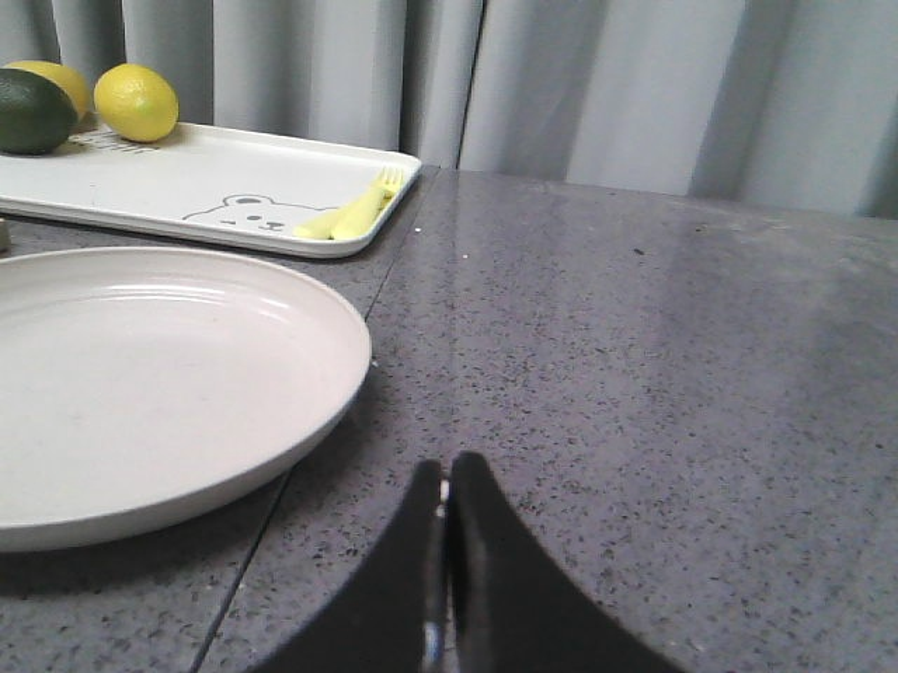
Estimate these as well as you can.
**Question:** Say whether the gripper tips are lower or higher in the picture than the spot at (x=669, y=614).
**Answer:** higher

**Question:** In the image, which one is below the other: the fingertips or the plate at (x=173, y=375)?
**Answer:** the fingertips

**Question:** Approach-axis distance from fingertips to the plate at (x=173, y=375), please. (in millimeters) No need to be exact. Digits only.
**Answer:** 162

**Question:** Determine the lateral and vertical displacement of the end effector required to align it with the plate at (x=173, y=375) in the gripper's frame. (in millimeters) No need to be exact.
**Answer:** 116 to the left, then 51 down

